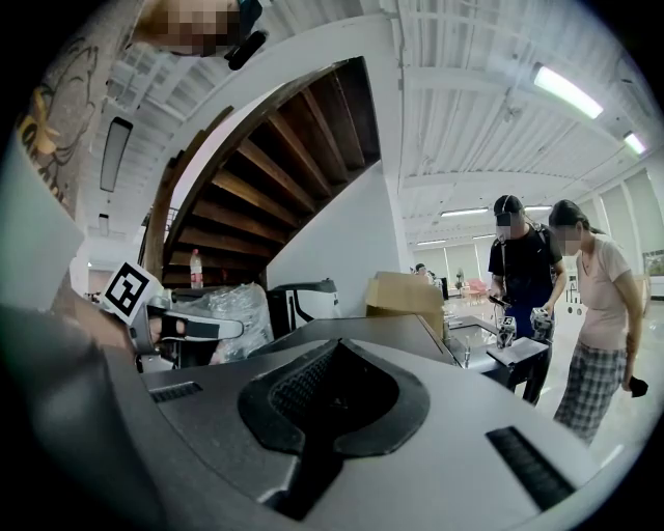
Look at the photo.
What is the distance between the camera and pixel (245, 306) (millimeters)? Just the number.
763
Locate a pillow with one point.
no pillow in this image
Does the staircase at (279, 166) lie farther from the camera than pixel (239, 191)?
yes
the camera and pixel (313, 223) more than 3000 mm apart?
no
